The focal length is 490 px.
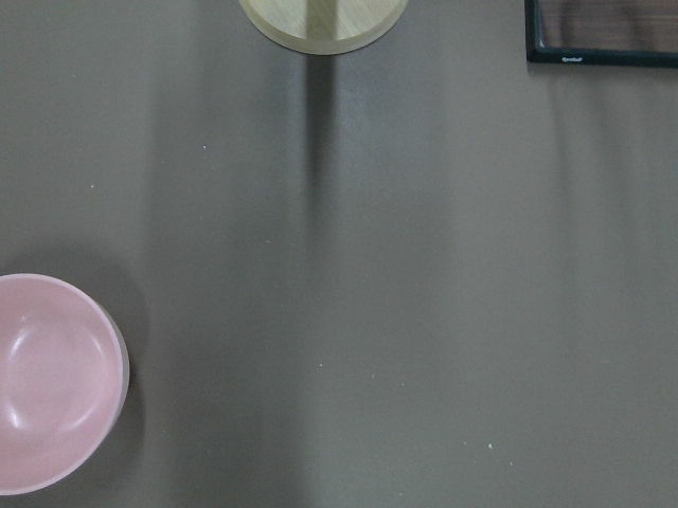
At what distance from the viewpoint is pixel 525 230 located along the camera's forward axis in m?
0.398

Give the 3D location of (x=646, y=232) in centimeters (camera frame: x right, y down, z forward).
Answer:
(25.5, -1.7, 40.4)

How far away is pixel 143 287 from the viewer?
14.63 inches

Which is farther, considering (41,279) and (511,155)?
(511,155)

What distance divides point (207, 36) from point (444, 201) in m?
0.240

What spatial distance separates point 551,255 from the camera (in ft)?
1.298

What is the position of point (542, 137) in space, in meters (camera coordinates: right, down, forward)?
(0.172, -0.097, 0.411)

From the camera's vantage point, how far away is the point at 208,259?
1.239ft

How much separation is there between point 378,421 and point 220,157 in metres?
0.240

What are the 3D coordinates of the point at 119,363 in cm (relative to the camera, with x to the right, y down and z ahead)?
(-15.0, 7.6, 33.4)

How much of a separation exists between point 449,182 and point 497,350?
139 millimetres

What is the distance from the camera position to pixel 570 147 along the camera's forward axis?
0.411m

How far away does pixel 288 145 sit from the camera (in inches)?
15.60

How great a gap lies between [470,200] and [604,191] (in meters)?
0.115

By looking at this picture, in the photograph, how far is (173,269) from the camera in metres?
0.375

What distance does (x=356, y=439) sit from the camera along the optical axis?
36.4cm

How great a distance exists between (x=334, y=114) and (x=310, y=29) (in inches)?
2.82

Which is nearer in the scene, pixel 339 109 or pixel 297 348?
pixel 297 348

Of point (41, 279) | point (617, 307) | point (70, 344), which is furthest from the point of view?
point (617, 307)

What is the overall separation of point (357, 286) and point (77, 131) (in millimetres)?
253

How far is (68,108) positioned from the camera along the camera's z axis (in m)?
0.389

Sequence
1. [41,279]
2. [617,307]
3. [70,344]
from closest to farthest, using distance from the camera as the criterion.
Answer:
[41,279] → [70,344] → [617,307]

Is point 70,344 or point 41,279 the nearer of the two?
point 41,279
